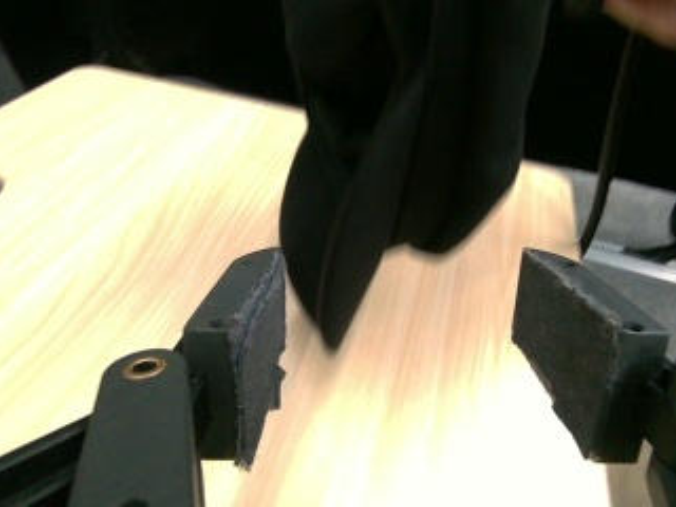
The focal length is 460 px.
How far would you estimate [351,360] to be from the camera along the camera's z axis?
308 millimetres

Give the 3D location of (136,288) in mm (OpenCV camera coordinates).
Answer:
(-145, 25, 339)

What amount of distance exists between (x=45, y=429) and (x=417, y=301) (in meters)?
0.25

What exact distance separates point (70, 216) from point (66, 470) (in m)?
0.38

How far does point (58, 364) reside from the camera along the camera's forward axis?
292 millimetres

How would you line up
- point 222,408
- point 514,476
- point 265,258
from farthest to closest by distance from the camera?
point 514,476 → point 265,258 → point 222,408

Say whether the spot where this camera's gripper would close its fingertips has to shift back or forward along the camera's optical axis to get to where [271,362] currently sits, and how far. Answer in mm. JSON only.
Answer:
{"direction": "back", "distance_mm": 22}

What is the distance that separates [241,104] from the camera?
1.778 ft

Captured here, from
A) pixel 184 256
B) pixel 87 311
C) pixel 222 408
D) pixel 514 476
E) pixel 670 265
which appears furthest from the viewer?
pixel 670 265

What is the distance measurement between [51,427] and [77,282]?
11.1 centimetres

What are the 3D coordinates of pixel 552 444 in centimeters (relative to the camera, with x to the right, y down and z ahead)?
(13.3, 11.8, 27.5)

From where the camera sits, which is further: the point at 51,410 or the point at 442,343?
the point at 442,343

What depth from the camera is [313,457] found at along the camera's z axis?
262 mm

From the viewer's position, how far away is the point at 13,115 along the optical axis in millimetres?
490

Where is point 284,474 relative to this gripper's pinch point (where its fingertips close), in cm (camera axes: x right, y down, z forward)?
(-4.5, 11.4, 14.1)

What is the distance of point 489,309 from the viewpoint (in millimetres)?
348

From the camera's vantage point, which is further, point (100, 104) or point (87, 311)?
point (100, 104)

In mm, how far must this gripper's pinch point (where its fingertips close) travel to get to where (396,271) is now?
259

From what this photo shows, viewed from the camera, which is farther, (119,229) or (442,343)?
(119,229)

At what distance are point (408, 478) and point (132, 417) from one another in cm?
23.5

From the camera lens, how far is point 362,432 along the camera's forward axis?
0.27 metres

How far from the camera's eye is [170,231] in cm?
38.4

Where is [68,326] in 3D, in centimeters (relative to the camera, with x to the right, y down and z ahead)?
(-17.8, 4.8, 31.2)

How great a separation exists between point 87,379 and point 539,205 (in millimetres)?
408

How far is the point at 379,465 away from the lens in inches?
10.24

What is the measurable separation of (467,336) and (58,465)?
0.30m

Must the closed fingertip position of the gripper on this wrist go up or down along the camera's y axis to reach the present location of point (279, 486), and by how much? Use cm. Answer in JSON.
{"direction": "down", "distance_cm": 11.9}
